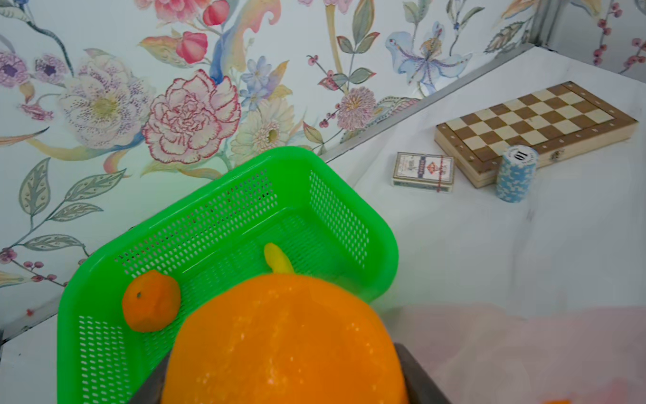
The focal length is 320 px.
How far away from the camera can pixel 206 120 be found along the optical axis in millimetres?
480

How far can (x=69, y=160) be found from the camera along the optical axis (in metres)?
0.403

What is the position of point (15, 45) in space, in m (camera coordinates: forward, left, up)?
(0.308, 0.340, 0.161)

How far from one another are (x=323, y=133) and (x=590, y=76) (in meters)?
0.493

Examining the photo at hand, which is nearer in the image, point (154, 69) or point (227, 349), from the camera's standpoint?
point (227, 349)

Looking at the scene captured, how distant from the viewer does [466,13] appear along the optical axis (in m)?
0.638

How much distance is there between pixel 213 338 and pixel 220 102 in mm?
457

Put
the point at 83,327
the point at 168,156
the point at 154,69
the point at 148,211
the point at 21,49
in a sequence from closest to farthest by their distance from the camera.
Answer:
the point at 21,49 < the point at 83,327 < the point at 154,69 < the point at 168,156 < the point at 148,211

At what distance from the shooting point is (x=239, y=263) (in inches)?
18.93

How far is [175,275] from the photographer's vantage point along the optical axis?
18.46 inches

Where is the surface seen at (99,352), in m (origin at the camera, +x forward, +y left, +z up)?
(0.365, 0.268, -0.168)

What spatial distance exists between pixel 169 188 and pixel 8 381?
1.084ft

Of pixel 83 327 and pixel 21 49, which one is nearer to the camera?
pixel 21 49

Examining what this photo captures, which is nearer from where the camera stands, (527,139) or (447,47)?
(527,139)

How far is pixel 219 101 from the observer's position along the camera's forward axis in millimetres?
475

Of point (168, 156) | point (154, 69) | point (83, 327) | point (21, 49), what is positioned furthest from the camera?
point (168, 156)

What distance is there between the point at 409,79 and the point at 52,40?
1.945ft

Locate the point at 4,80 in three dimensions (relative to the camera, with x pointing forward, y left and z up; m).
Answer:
(0.319, 0.364, 0.130)

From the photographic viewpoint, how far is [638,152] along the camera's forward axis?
1.676ft

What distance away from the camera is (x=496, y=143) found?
0.520m

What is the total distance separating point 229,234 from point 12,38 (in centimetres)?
34.4

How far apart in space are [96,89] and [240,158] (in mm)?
236

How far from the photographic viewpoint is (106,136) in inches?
16.23
